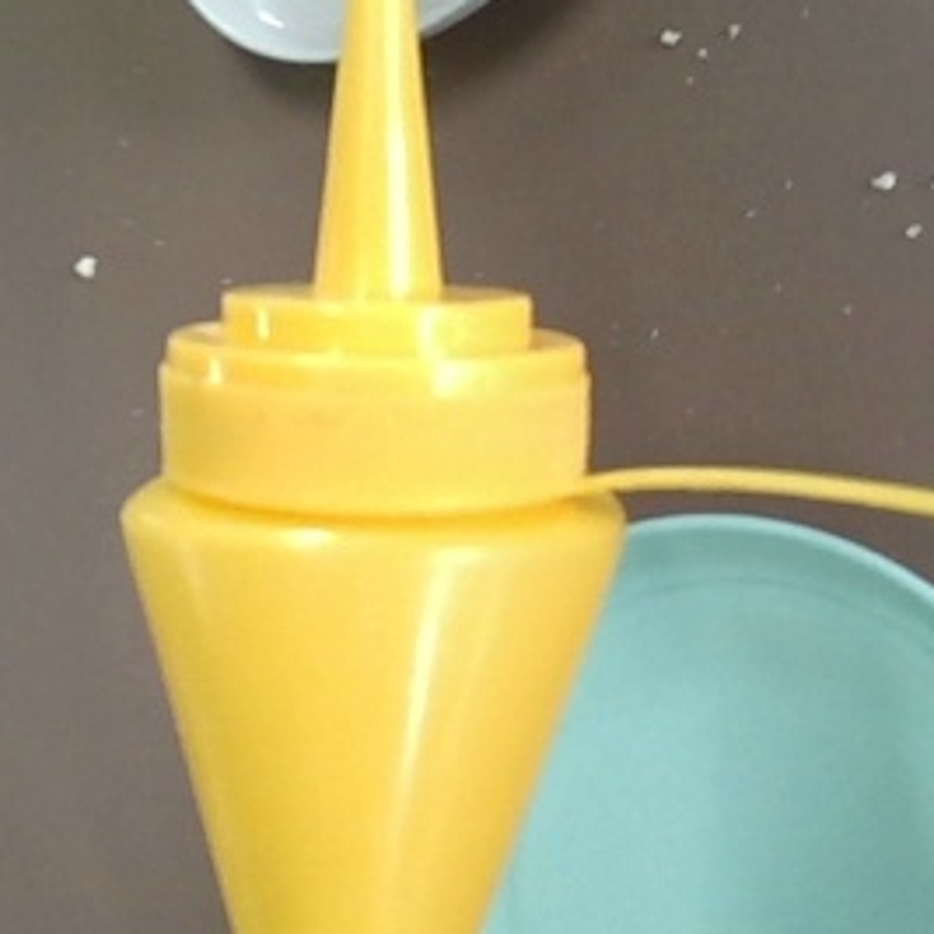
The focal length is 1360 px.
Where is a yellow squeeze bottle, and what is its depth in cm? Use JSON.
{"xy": [369, 540], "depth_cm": 10.7}
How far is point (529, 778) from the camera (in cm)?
12.5
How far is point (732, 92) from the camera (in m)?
0.35
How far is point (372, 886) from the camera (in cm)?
11.5
